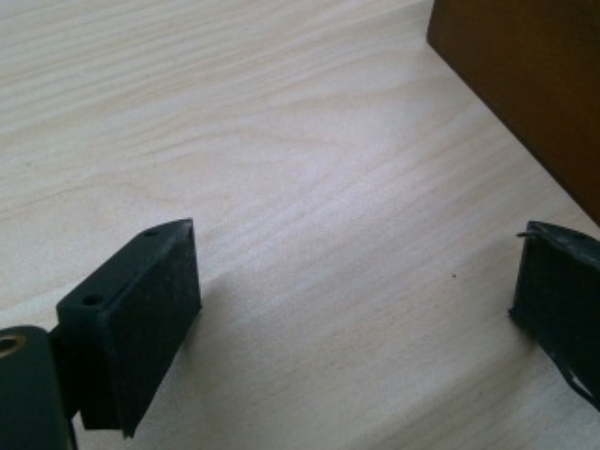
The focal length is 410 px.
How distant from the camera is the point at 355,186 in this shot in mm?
116

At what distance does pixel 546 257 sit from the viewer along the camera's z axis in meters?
0.077

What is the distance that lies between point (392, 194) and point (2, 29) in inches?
6.26

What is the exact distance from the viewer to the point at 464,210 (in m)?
0.111

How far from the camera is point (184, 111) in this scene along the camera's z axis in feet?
0.440

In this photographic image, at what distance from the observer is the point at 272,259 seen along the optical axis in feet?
0.351

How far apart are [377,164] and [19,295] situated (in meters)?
0.101

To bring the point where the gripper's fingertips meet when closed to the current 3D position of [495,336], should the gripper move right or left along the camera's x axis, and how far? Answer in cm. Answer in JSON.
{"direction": "right", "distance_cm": 3.0}

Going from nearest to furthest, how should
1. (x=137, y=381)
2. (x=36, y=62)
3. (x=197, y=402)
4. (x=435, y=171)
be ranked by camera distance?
(x=137, y=381), (x=197, y=402), (x=435, y=171), (x=36, y=62)

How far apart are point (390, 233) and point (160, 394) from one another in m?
0.068

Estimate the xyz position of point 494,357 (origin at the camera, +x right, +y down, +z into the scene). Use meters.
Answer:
(0.045, 0.031, 0.092)

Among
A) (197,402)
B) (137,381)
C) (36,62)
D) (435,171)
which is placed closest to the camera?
(137,381)

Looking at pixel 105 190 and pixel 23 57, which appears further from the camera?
pixel 23 57

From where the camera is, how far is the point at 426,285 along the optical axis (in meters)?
0.101

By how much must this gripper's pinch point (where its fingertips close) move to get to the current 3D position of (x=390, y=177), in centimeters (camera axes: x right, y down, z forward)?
(1.0, -2.1, 0.4)

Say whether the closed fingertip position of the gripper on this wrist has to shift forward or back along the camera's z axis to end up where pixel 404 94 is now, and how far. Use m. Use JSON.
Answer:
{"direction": "forward", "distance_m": 0.020}

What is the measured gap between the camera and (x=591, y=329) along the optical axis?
2.62 inches

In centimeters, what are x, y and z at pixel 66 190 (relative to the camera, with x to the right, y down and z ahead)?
(-6.7, -1.0, 12.1)

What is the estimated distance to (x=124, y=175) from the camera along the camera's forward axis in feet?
0.404

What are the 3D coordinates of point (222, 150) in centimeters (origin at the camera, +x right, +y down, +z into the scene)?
(-2.3, -2.3, 12.5)

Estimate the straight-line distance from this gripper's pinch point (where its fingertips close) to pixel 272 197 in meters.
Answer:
0.029

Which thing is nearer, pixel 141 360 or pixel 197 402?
pixel 141 360

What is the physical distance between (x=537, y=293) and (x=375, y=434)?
0.045m

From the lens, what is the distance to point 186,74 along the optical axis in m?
0.143

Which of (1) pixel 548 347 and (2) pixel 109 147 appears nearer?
(1) pixel 548 347
